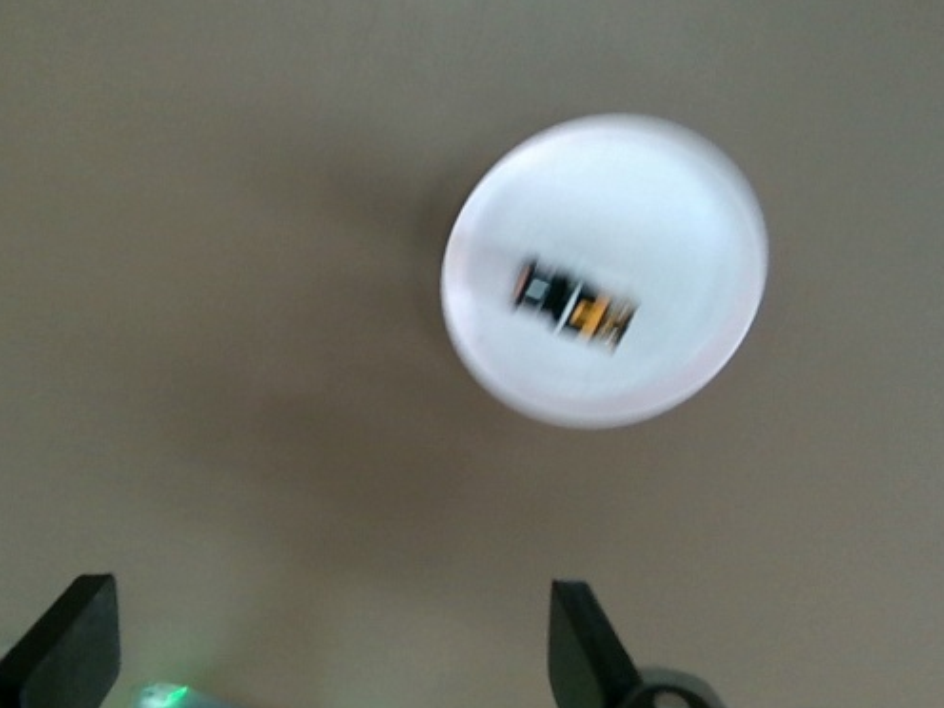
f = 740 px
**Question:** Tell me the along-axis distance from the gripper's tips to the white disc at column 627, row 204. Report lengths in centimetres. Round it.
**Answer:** ~28 cm

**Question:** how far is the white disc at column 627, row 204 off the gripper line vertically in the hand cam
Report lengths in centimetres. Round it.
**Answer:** up by 10 cm

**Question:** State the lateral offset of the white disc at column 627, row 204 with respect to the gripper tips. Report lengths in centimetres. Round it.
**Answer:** right by 15 cm

